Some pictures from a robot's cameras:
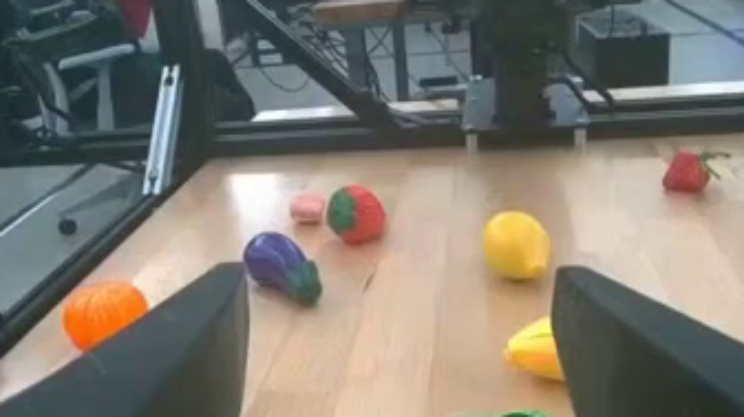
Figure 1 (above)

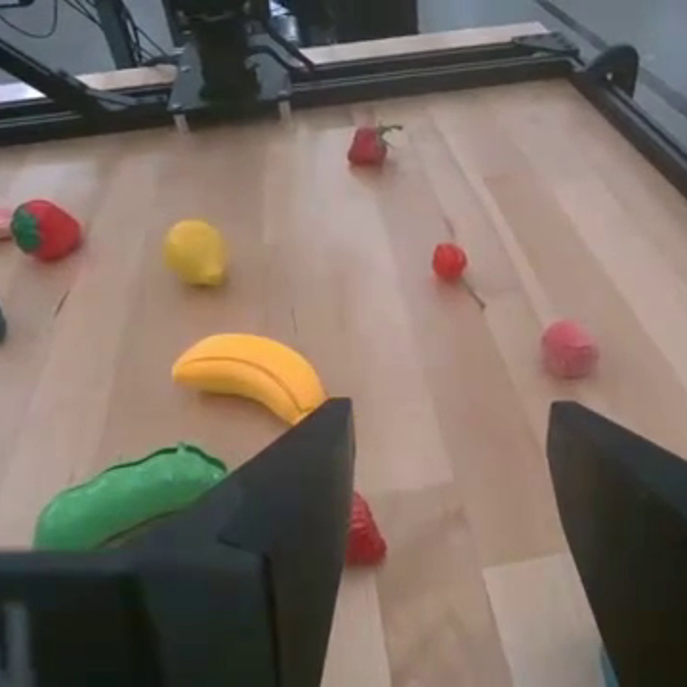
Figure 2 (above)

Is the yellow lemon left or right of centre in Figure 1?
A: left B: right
B
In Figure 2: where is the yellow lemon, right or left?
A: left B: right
A
